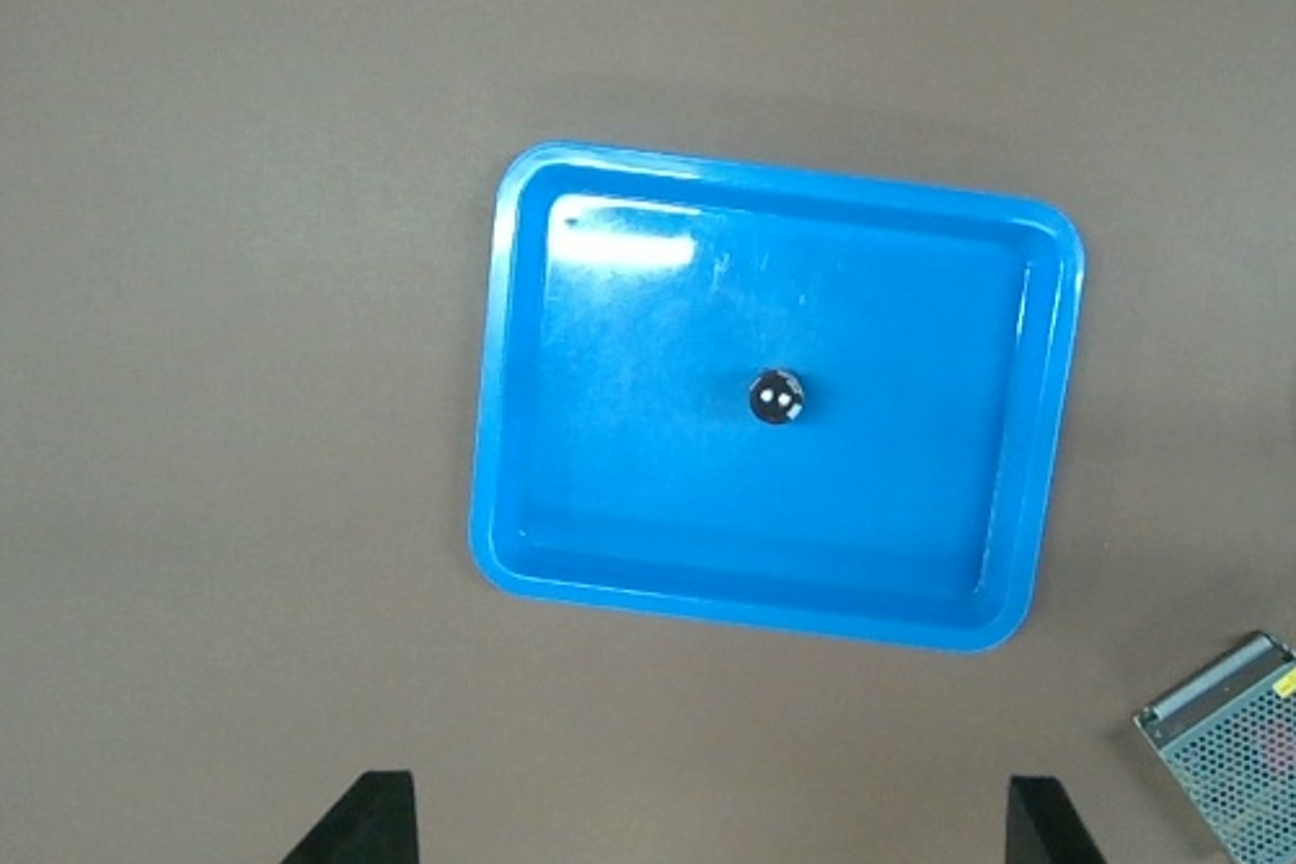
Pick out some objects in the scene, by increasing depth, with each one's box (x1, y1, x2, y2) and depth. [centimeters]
black plastic part: [750, 370, 805, 427], 55.1 cm
blue plastic tray: [468, 142, 1084, 652], 55.3 cm

